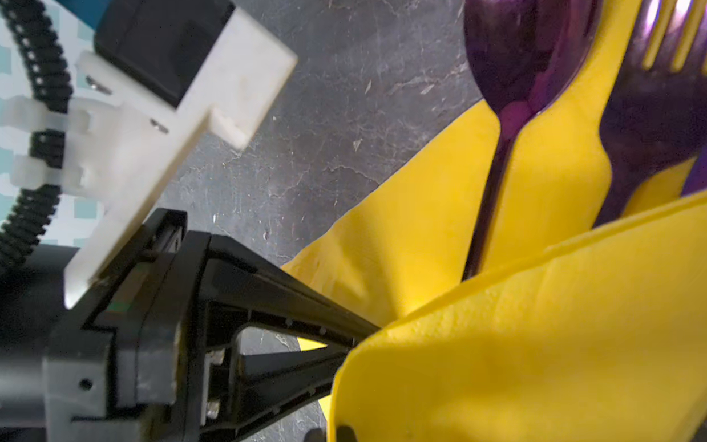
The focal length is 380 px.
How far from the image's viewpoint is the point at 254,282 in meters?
0.131

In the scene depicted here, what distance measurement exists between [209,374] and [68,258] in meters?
0.061

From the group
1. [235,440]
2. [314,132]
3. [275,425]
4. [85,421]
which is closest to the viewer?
[85,421]

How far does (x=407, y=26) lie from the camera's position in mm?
163

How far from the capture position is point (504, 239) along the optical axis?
129 mm

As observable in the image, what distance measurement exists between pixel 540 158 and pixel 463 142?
2.8 centimetres

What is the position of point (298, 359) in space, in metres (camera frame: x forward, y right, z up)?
(0.158, -0.024, -0.054)

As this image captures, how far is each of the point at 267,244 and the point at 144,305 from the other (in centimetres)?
14.6

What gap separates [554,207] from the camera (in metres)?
0.118

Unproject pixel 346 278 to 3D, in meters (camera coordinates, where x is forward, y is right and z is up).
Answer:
(0.185, -0.004, -0.026)

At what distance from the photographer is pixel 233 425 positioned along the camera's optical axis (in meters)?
0.131

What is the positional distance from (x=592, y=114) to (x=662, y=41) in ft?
0.066

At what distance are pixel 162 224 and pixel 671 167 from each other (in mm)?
170

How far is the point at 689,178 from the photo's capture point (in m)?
0.096

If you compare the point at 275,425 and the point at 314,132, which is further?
the point at 275,425

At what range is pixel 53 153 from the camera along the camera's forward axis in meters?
0.106

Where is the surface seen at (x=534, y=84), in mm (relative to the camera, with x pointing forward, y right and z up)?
(120, 54, 38)

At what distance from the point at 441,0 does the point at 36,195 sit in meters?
0.150

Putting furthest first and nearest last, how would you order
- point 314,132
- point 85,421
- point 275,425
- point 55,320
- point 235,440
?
1. point 275,425
2. point 314,132
3. point 235,440
4. point 55,320
5. point 85,421

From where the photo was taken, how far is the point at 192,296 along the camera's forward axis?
108mm

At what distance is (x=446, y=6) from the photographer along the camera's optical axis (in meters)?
0.149

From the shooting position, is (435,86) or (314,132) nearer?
(435,86)

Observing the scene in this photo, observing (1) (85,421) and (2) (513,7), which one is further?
(2) (513,7)
